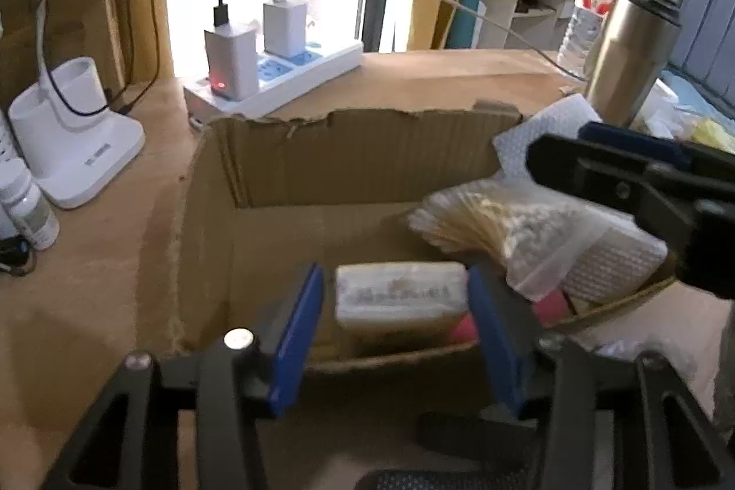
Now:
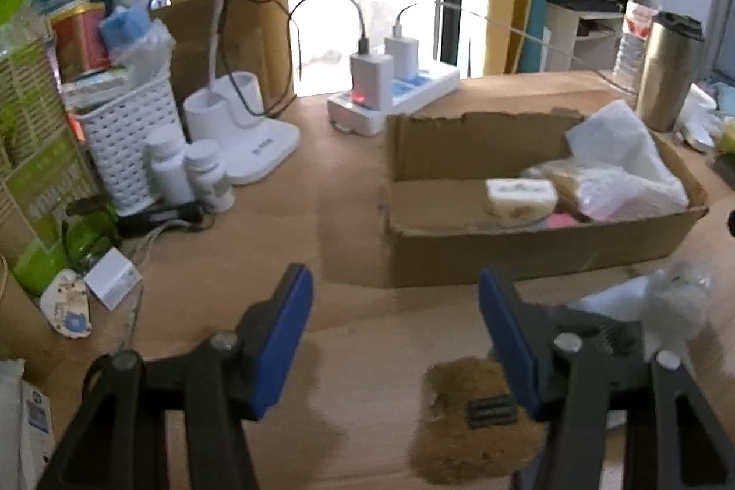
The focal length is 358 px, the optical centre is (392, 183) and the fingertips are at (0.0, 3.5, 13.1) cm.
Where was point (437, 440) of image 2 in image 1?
out of view
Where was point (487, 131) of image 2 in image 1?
[370, 137]
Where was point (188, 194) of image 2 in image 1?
[10, 227]
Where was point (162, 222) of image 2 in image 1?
out of view
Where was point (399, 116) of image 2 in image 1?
[232, 118]
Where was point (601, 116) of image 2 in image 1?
[548, 117]
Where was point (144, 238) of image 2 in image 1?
out of view
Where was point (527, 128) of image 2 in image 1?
[435, 132]
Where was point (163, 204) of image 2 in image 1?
out of view
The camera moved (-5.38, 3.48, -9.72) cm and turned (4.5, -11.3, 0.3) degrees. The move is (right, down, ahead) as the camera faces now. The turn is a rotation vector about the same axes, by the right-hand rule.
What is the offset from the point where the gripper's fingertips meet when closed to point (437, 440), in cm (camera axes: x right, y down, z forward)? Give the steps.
Same point in image 1: out of view, so can't triangulate
Estimated depth ≈ 14.4 cm
Right of the camera ≈ 2.3 cm
Down from the camera ≈ 12.8 cm
Offset = (right, down, depth) − fingertips = (2.3, 12.8, 14.4) − (0.0, 3.5, 13.1) = (2.3, 9.3, 1.3) cm
Is that point where the fingertips would close? no
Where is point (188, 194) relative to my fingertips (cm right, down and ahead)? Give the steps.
Same point in image 1: (10, 227)
Lens distortion: too large to triangulate
Estimated depth ≈ 27.7 cm
Right of the camera ≈ -17.9 cm
Down from the camera ≈ 0.9 cm
Offset = (right, down, depth) − fingertips = (-17.9, 0.9, 27.7) − (0.0, 3.5, 13.1) = (-17.9, -2.6, 14.6) cm
Is that point where the fingertips would close? no
